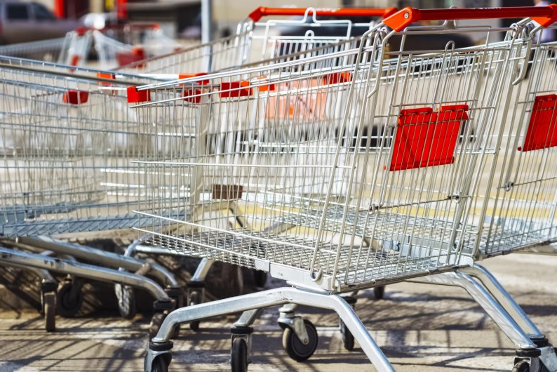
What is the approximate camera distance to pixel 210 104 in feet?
16.3

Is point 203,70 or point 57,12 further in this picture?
point 57,12

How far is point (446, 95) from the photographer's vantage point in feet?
14.8

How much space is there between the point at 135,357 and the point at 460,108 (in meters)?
1.98

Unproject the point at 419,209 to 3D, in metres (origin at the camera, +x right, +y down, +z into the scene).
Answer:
(0.62, 0.10, 5.06)

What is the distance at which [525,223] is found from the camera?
512 centimetres

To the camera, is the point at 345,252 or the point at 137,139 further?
the point at 137,139

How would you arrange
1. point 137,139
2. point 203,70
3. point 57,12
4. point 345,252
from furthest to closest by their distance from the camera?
point 57,12, point 203,70, point 137,139, point 345,252

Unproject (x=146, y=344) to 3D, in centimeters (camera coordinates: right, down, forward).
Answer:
(-65, 78, 563)

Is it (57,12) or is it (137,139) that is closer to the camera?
(137,139)

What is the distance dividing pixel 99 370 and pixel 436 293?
96.2 inches

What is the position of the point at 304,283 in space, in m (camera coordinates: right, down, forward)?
(0.10, 0.38, 4.43)

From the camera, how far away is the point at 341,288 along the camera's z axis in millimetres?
4363

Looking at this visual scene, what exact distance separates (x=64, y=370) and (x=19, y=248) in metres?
1.41

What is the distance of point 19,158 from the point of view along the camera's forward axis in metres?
5.93

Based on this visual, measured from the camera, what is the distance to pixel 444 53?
4.34 m

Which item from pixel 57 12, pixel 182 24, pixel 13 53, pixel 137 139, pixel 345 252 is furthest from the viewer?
pixel 57 12

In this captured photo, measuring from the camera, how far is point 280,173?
5190 mm

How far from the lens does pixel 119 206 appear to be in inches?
232

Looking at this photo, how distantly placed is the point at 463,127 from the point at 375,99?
0.69 metres

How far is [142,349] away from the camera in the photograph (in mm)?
5518

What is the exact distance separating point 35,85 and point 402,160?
2155 millimetres

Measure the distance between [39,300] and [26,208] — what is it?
724 mm
